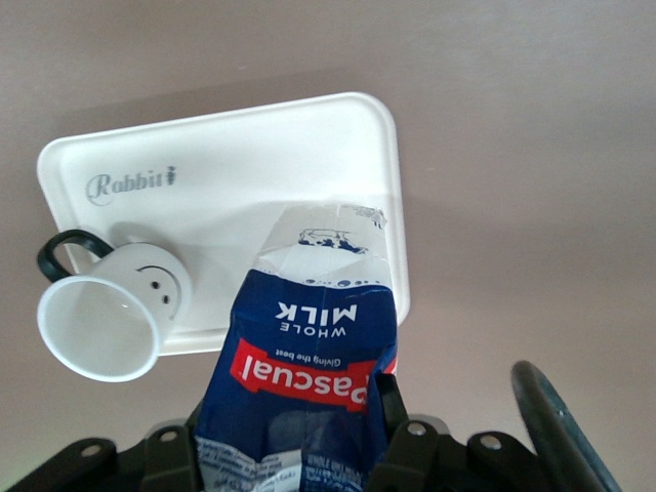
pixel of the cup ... 113,309
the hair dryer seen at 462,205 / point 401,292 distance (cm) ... no hair dryer in this image
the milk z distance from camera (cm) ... 14.5
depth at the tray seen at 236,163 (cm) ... 33.3
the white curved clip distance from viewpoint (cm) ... no white curved clip in view
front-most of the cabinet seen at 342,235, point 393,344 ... no cabinet visible
